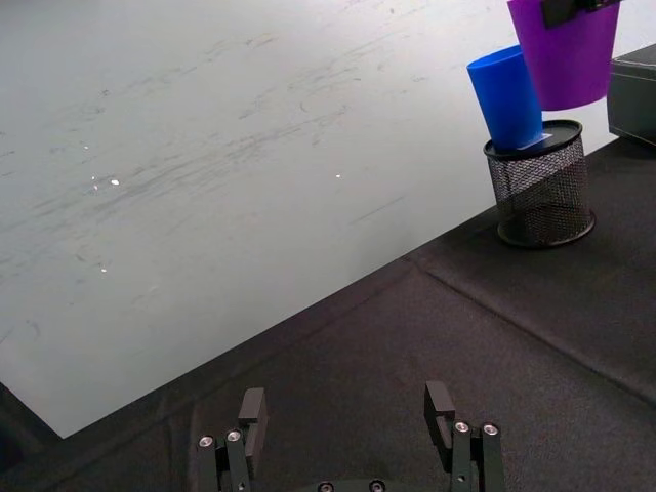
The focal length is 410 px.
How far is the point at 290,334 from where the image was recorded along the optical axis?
0.41 m

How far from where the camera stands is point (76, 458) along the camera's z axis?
0.36 meters

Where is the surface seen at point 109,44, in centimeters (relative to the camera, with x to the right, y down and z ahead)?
(-29.6, -26.3, 53.8)

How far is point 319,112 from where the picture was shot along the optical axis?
0.65 metres

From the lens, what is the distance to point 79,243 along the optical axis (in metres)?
0.60

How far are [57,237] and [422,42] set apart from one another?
0.64m

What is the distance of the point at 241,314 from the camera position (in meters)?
0.71

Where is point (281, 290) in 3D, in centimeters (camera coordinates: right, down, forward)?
(-8.6, 9.1, 72.2)

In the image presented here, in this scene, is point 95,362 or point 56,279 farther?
point 95,362

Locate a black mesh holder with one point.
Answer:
(537,194)

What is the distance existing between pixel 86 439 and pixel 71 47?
47.9 centimetres

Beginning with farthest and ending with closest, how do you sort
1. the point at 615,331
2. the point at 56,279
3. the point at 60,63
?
the point at 56,279, the point at 60,63, the point at 615,331

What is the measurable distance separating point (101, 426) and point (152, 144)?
0.38 metres

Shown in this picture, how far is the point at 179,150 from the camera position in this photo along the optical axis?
0.60m

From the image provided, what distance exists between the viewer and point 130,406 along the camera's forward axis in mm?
401

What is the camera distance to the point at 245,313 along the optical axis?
714mm

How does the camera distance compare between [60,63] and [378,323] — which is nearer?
[378,323]

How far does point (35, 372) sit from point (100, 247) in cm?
23.5
